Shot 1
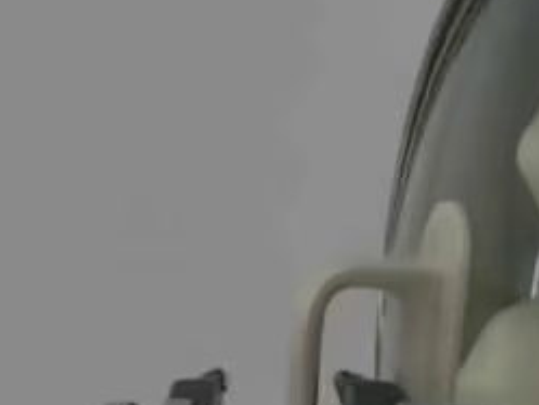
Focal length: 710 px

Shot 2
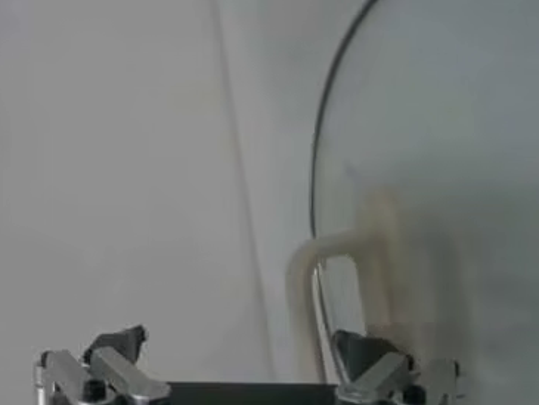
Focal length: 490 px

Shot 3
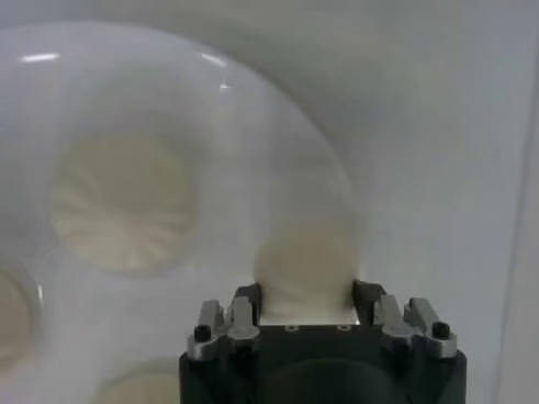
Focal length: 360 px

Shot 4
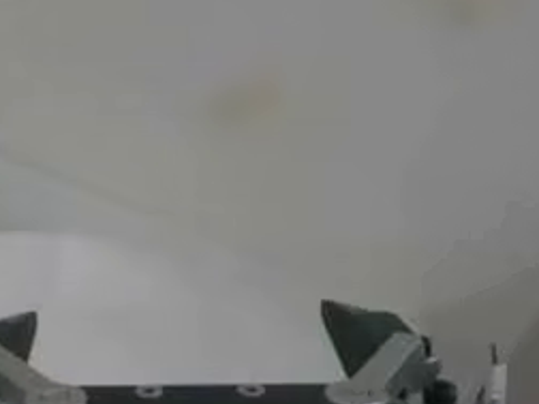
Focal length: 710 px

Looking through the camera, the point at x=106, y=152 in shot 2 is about 494 millimetres away.
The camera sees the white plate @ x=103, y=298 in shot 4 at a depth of 476 millimetres.
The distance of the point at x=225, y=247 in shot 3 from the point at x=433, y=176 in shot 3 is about 184 millimetres.
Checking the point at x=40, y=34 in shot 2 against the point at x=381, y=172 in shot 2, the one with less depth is the point at x=381, y=172 in shot 2.
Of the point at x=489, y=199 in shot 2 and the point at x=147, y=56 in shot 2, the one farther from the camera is the point at x=147, y=56 in shot 2.
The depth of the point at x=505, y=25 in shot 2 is 168 millimetres.
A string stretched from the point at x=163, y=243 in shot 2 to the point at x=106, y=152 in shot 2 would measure 111 millimetres.
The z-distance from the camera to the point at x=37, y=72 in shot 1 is 508 millimetres.
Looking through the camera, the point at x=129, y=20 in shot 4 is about 683 millimetres away.
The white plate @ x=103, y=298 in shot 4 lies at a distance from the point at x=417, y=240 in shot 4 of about 393 millimetres.
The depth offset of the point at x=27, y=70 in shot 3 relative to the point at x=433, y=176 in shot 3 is -107 millimetres.
